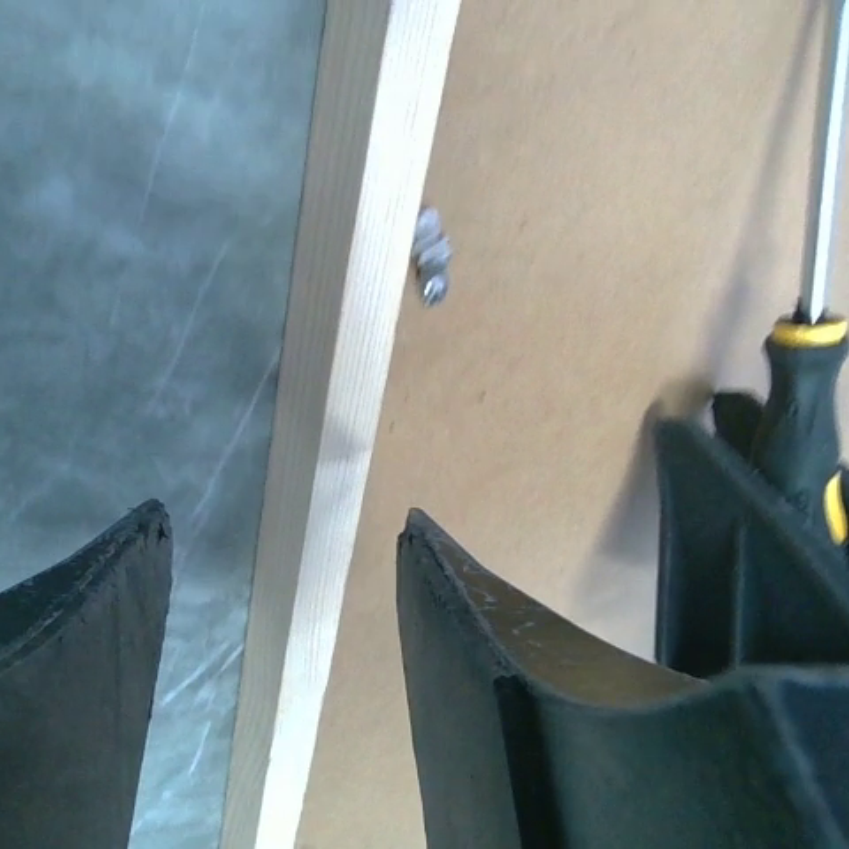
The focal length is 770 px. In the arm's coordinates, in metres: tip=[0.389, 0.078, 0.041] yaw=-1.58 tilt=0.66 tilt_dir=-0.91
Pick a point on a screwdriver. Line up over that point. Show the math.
Screwdriver: at (795, 450)
Spot straight below the gripper: (217, 448)
Offset right in the picture ~ 0.152 m
Offset up in the picture ~ -0.020 m
Picture right, in the arm's axes = (cos(yaw), sin(yaw)) = (cos(-1.58), sin(-1.58)) = (-0.009, -1.000)
Picture up, in the arm's axes = (-sin(yaw), cos(yaw)) = (1.000, -0.009)
Move = offset right * picture right + offset up * picture up = 0.152 * (-0.009, -1.000) + (-0.020) * (1.000, -0.009) = (-0.021, -0.152) m
Goal = tip + move = (0.389, 0.078) + (-0.021, -0.152) = (0.368, -0.074) m
Length of the move = sqrt((-0.021)**2 + (-0.152)**2) = 0.153 m
Lined up before moving (within 0.02 m)? 0.153 >= 0.02, so no
